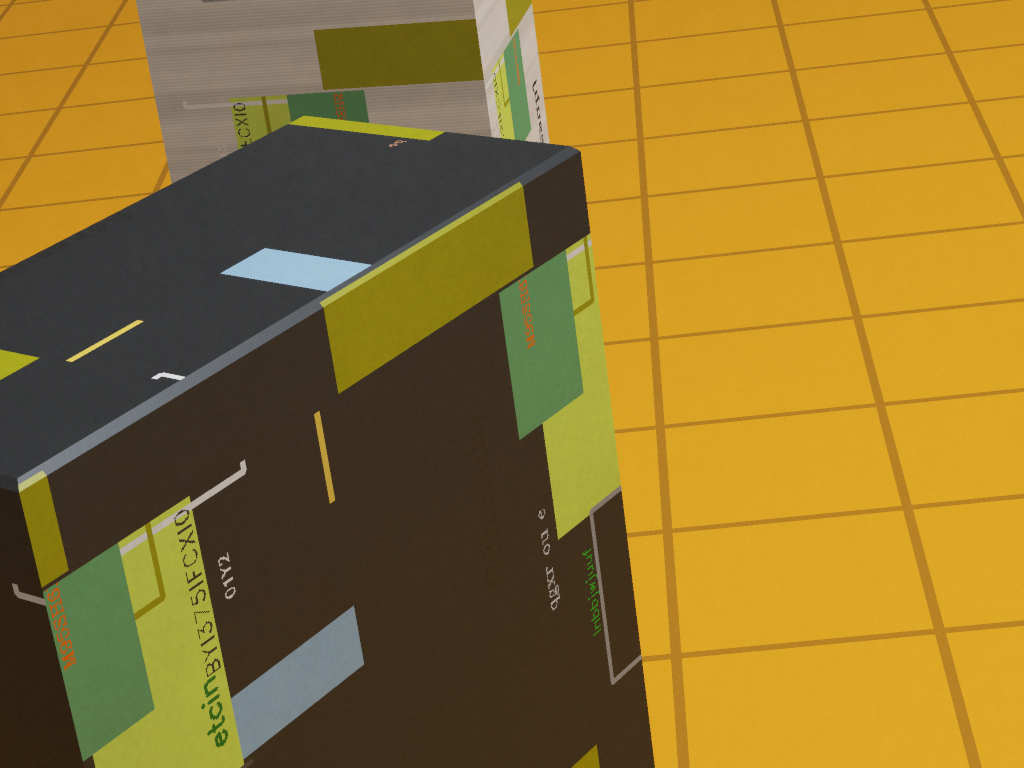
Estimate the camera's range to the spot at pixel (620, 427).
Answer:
around 593 millimeters
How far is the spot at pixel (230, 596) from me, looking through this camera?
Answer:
around 226 millimeters
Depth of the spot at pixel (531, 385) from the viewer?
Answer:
around 261 millimeters
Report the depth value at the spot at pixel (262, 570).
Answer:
around 229 millimeters
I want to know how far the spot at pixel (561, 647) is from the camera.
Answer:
around 274 millimeters
